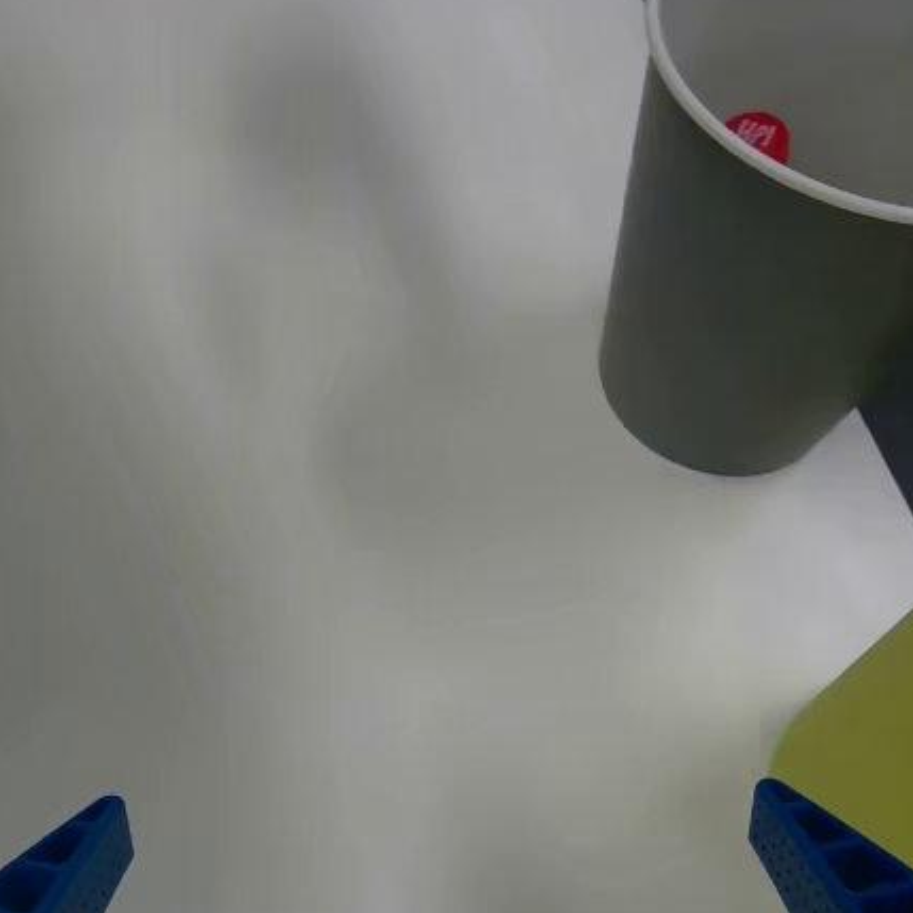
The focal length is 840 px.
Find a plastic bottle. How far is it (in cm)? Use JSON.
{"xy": [756, 135], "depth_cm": 33.4}
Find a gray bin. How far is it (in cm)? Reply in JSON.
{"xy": [720, 341], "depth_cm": 40.5}
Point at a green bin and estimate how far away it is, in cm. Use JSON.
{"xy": [903, 703], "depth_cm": 28.9}
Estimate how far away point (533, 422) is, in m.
0.533
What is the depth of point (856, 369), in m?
0.406
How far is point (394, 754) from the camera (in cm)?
44.5
